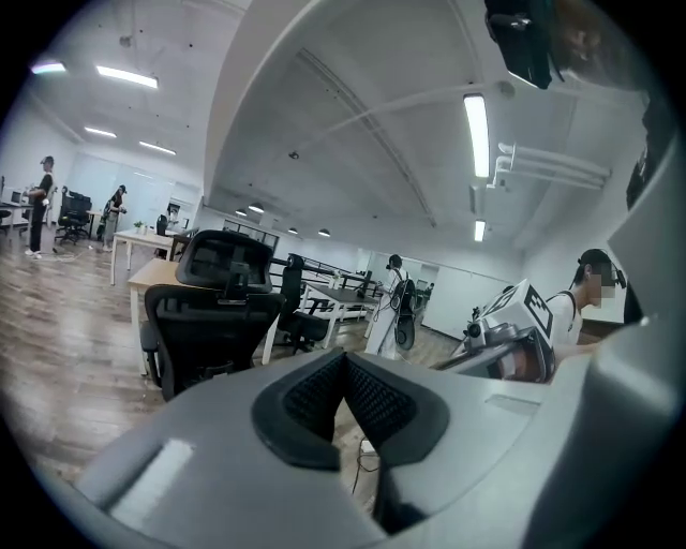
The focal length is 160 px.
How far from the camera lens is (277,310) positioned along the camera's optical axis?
67.6 cm

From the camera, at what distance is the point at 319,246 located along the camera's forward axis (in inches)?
255.95

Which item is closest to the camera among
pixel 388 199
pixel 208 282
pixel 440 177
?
pixel 208 282

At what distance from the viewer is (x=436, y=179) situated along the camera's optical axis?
2827 mm

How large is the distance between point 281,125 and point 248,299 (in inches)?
138.26

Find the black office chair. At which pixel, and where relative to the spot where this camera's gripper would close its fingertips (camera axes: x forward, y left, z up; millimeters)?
(205, 323), offset (331, 479, -123)

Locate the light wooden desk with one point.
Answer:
(150, 278)

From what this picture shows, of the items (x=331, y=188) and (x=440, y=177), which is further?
(x=331, y=188)

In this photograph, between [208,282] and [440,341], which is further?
[440,341]

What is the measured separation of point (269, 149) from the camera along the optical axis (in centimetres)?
311.5

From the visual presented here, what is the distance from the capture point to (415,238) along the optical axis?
547.1 cm

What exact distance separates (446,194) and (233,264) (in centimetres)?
428.0

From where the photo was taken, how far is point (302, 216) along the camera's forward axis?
6.670 m

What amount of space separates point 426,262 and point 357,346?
13.155 feet

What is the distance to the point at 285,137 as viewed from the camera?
268.8cm

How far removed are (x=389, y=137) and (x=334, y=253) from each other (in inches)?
179.26

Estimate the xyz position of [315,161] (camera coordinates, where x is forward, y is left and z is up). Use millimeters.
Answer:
(3381, 651, 2629)

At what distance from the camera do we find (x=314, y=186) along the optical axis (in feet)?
15.171

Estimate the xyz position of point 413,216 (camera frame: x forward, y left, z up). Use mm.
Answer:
(5043, -2360, 1884)
